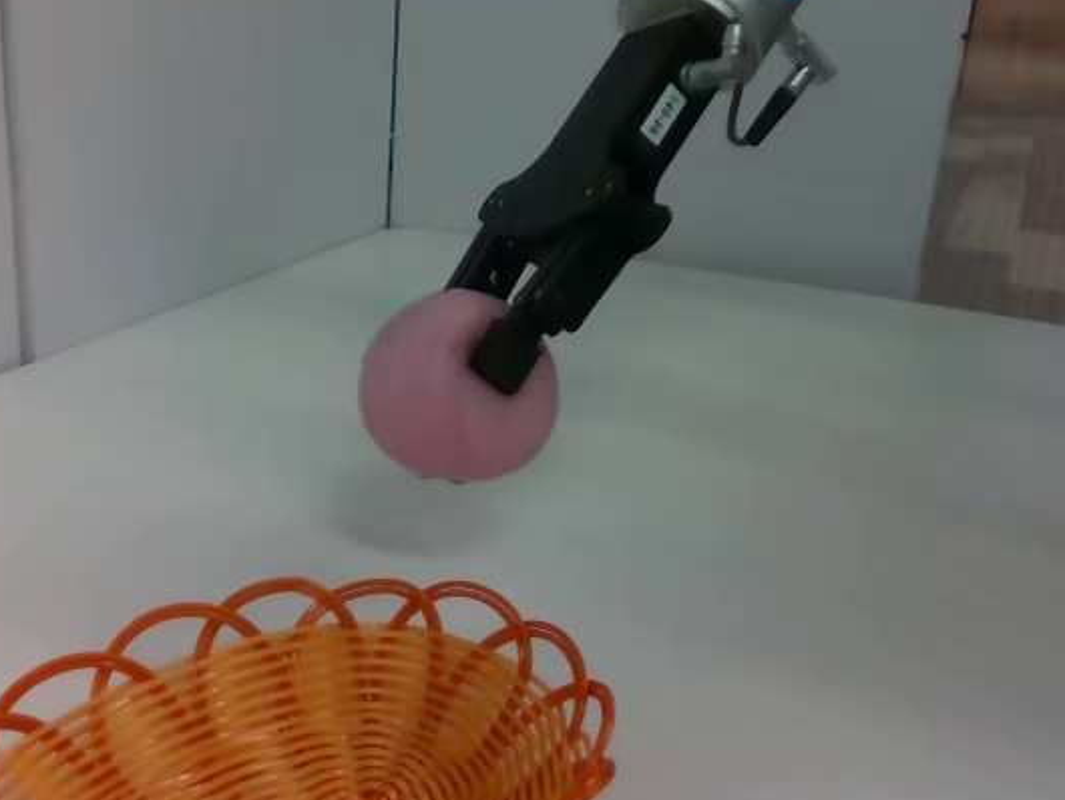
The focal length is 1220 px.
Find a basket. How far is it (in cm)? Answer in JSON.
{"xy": [338, 714], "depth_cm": 31.6}
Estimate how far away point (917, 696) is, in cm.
36.6
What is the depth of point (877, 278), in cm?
81.5
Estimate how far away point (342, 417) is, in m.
0.560
